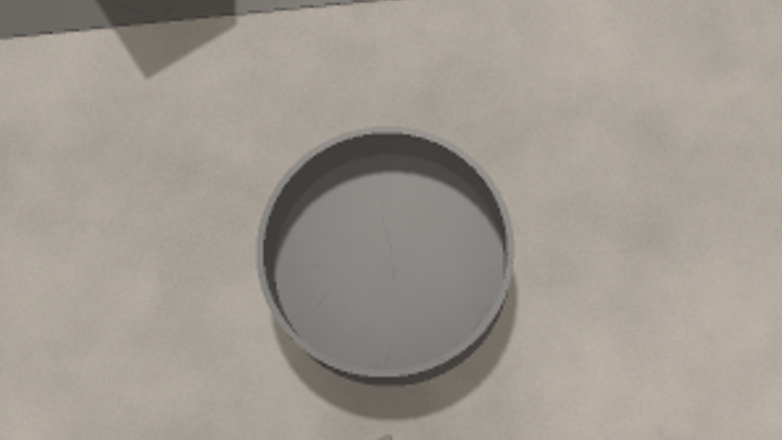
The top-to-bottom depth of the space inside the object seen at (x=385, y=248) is 1.8 cm.
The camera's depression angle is 74°.
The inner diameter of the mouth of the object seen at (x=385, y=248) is 6.8 cm.
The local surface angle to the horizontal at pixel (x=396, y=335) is 0°.
